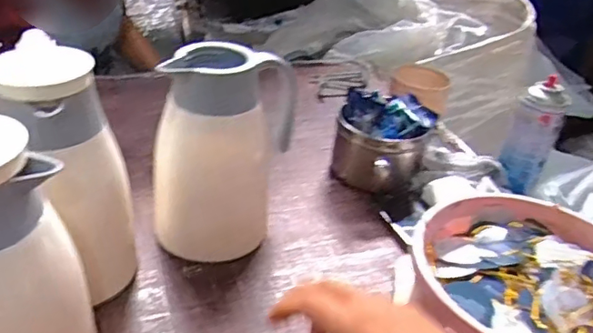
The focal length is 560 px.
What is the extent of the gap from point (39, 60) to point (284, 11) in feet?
5.618

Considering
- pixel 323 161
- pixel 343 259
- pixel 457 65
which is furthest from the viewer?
pixel 457 65

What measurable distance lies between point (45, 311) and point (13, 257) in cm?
5.8

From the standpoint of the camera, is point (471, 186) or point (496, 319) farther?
point (471, 186)

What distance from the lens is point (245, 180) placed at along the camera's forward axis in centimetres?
65.6

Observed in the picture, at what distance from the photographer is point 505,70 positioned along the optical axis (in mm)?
1170

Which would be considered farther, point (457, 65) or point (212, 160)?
point (457, 65)

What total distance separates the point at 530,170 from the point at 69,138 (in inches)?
24.47

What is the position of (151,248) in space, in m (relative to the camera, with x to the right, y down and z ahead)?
(-0.175, 0.099, 0.677)

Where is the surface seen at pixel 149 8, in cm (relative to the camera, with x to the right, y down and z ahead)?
(-61.7, -66.3, 235.5)

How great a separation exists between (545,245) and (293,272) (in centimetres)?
27.6

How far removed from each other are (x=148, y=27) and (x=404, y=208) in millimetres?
1819

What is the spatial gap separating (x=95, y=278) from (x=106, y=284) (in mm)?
24

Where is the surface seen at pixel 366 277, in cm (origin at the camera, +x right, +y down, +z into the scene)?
(8.4, 13.2, 66.8)

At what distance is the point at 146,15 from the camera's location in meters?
2.332

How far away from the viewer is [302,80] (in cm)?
116.1

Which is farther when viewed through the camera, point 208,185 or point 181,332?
point 208,185

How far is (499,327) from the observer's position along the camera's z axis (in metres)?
0.471

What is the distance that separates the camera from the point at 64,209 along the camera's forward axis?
1.694ft

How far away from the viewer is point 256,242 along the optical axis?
0.698m

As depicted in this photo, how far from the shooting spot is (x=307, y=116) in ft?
3.436

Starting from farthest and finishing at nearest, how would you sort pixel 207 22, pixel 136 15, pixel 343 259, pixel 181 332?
pixel 136 15, pixel 207 22, pixel 343 259, pixel 181 332

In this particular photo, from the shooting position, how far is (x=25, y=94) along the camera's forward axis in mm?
468
